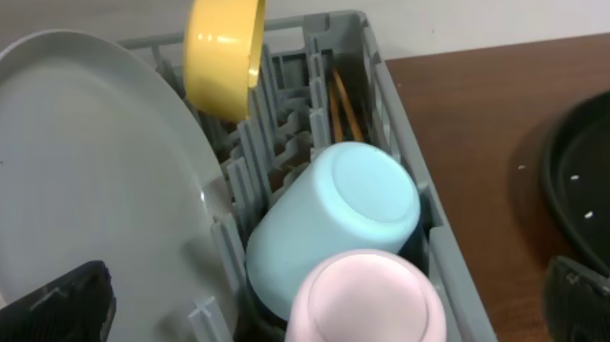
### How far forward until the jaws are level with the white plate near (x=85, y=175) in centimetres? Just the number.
11.6

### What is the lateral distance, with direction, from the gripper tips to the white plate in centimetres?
left by 12.1

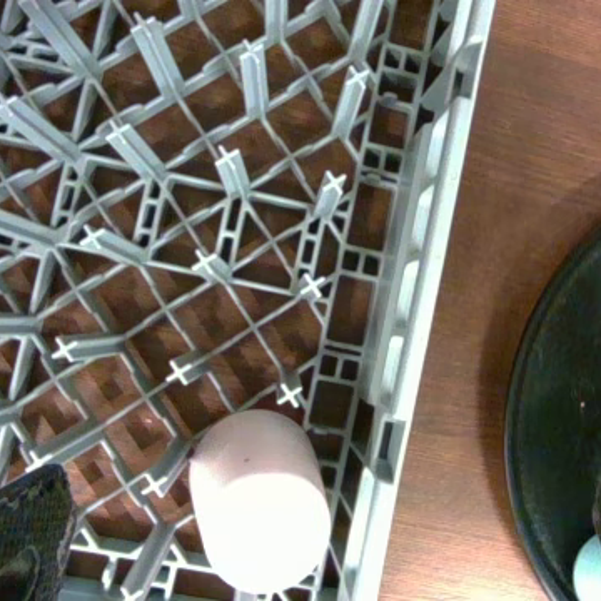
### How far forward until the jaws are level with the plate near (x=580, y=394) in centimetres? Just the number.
23.2

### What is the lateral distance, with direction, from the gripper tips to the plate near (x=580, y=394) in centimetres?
right by 16.4

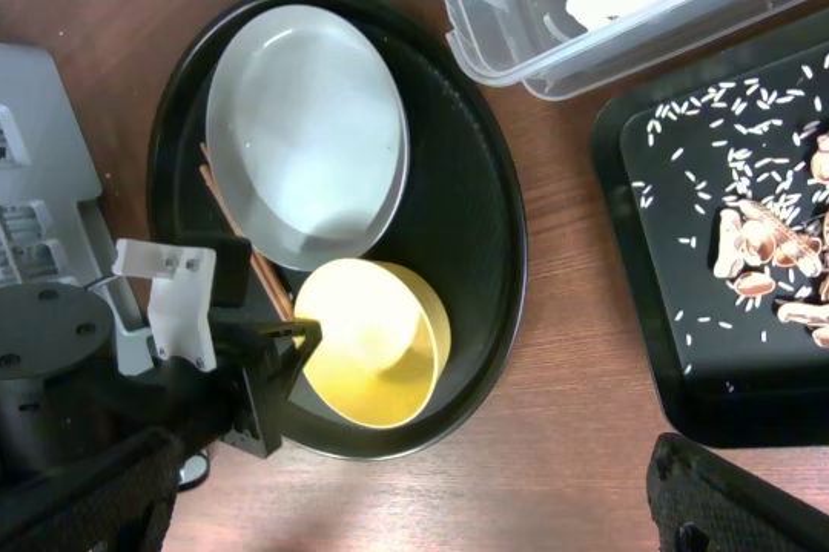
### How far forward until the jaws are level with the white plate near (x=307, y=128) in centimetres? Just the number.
31.6

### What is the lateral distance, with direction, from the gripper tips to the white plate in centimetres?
left by 8.0

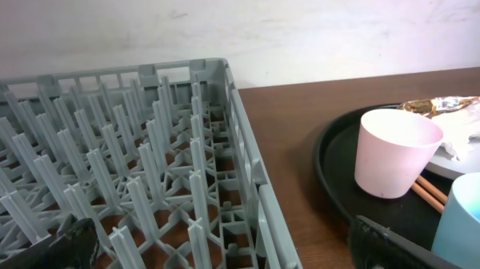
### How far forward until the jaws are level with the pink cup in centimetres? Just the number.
19.9

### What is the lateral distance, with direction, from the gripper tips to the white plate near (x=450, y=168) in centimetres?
right by 29.1

